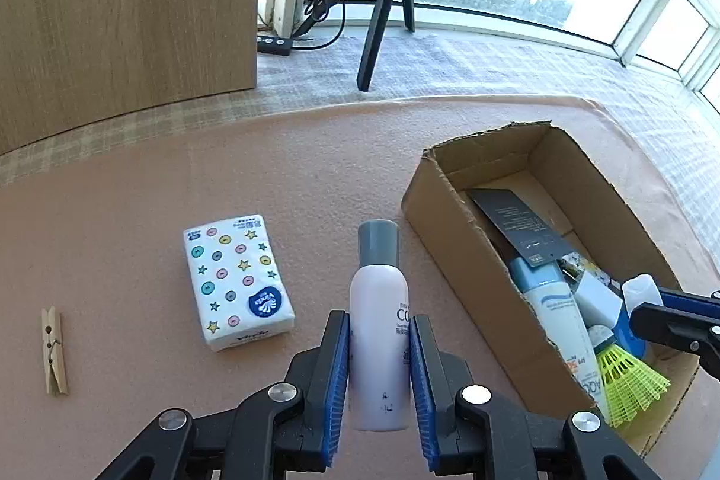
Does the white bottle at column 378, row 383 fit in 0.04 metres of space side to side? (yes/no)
yes
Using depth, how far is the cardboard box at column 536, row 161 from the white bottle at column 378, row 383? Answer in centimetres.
30.6 centimetres
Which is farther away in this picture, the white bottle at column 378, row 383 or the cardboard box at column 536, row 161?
the cardboard box
